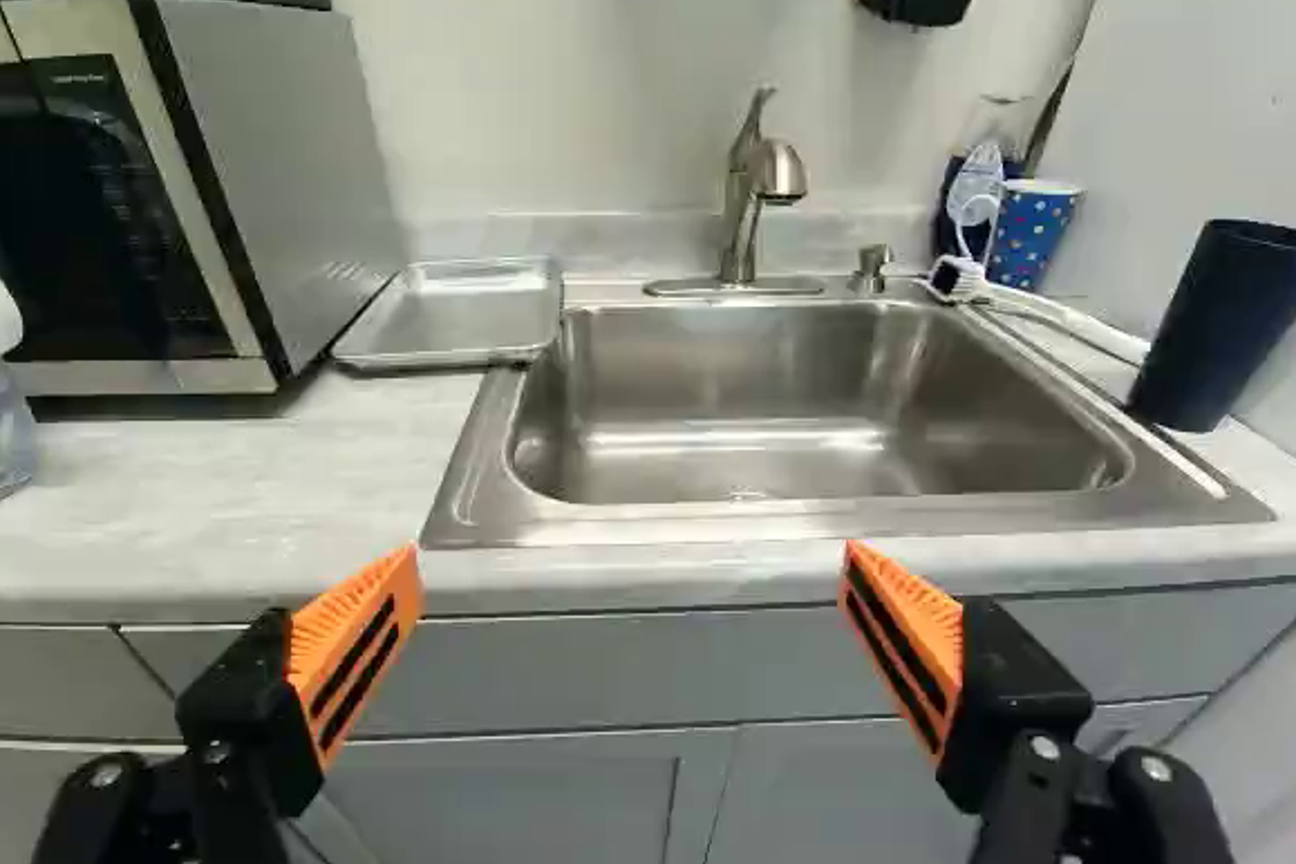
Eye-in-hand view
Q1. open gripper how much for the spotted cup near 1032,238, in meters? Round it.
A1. 0.08

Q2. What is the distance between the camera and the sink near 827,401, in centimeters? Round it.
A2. 80

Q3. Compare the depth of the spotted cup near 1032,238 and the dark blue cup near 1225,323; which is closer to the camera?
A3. dark blue cup

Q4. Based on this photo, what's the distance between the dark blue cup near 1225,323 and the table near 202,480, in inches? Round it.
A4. 33

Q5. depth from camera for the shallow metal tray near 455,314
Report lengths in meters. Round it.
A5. 0.68

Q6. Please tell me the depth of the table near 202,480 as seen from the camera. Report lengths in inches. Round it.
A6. 17

